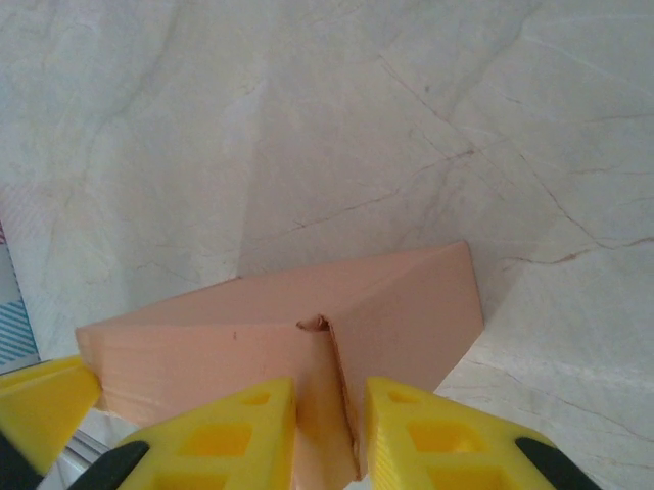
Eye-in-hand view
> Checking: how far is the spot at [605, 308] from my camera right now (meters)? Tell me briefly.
0.143 m, roughly.
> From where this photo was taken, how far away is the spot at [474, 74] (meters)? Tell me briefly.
0.152 m.
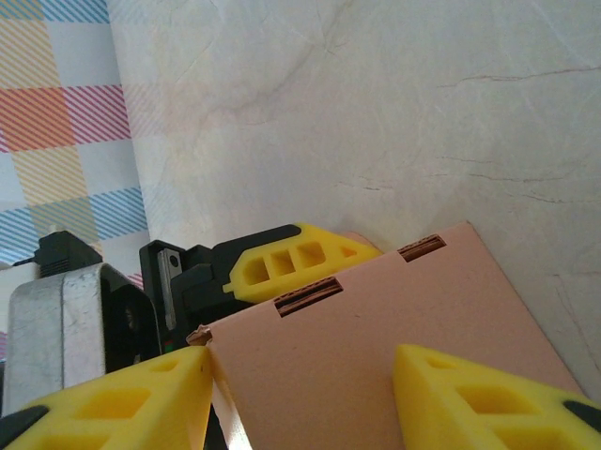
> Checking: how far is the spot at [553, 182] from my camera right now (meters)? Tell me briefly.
0.109 m, roughly.
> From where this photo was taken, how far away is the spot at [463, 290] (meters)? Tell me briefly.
0.116 m.
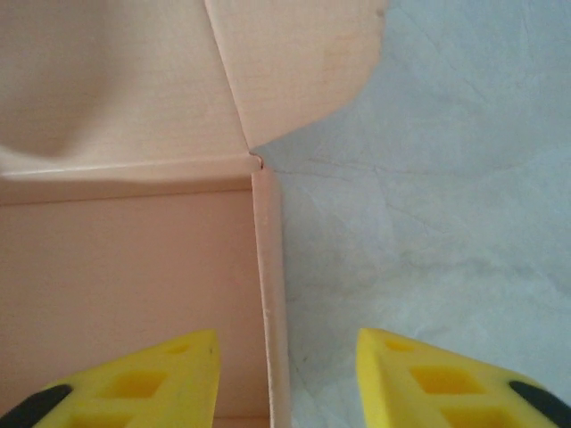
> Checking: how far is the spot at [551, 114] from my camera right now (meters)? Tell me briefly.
0.151 m, roughly.
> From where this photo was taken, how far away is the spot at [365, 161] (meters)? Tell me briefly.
0.156 m.
